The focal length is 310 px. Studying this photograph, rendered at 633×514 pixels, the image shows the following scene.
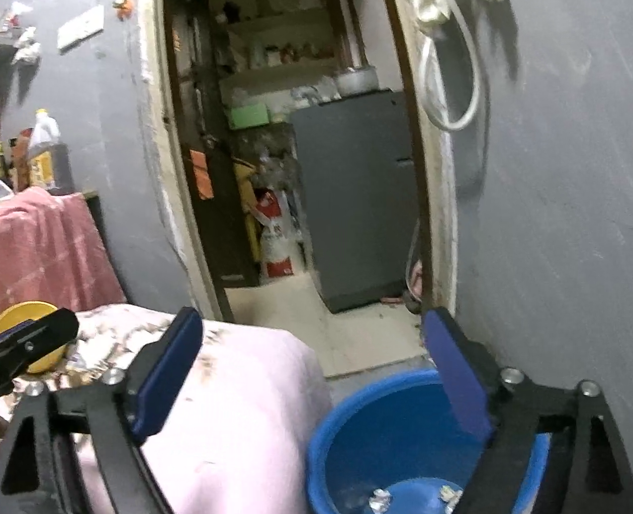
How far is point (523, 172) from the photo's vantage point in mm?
564

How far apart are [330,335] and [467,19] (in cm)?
116.4

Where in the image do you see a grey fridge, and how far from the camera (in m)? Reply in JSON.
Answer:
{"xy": [355, 198], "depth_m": 1.128}

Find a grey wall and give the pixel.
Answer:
(592, 213)

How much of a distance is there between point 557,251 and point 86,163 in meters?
1.17

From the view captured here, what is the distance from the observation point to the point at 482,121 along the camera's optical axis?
663 mm

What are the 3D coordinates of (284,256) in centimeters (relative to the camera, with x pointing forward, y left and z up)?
(171.7, 17.6, 0.3)

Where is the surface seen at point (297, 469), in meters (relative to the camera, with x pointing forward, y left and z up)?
(0.244, 0.017, -0.205)

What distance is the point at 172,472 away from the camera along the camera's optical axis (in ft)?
0.69

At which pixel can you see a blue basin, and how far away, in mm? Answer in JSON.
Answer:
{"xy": [395, 429], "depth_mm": 403}

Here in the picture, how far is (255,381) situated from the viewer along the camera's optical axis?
332 mm

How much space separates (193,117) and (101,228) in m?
0.90

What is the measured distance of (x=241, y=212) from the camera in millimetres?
1581

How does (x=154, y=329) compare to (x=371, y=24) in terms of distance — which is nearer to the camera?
(x=154, y=329)

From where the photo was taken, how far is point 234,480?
0.21 meters

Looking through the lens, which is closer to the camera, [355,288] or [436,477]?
[436,477]

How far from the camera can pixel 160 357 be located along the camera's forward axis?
82 millimetres

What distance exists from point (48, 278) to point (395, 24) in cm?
108.1

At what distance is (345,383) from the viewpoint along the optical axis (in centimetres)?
94.2

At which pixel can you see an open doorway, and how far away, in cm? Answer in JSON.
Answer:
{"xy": [315, 163], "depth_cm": 106.2}

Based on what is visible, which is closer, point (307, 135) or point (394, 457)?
point (394, 457)
